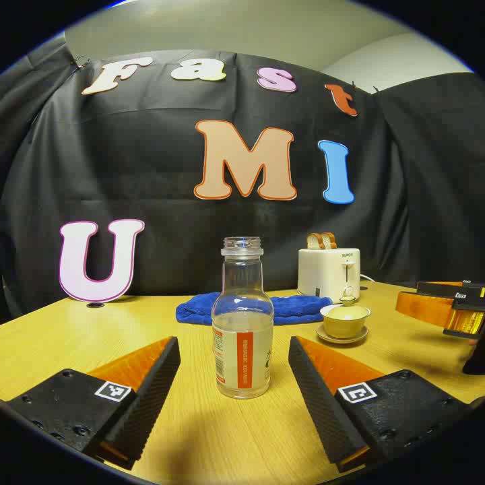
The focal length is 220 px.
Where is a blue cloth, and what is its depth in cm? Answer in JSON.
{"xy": [295, 308], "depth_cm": 41.3}
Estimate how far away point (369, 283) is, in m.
0.718
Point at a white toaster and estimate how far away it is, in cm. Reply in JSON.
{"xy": [328, 267], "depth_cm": 49.3}
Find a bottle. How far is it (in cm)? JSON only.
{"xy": [241, 312], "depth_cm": 17.7}
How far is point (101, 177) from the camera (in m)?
0.582
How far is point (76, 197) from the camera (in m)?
0.567
